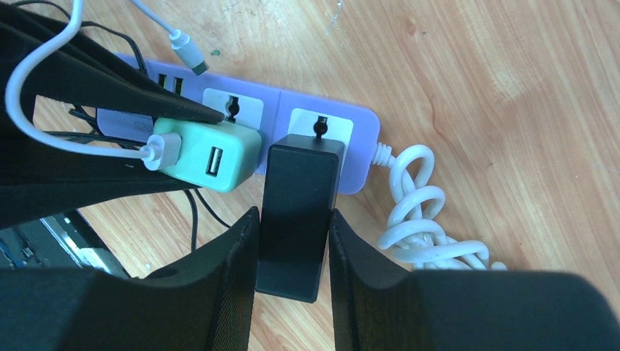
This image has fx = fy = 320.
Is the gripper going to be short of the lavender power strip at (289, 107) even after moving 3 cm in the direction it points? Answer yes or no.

yes

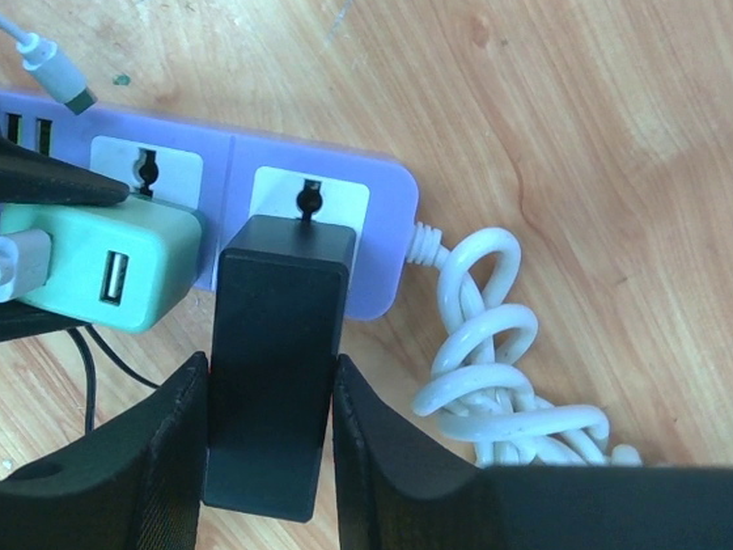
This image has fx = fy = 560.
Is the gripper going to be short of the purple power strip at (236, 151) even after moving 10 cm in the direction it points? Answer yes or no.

no

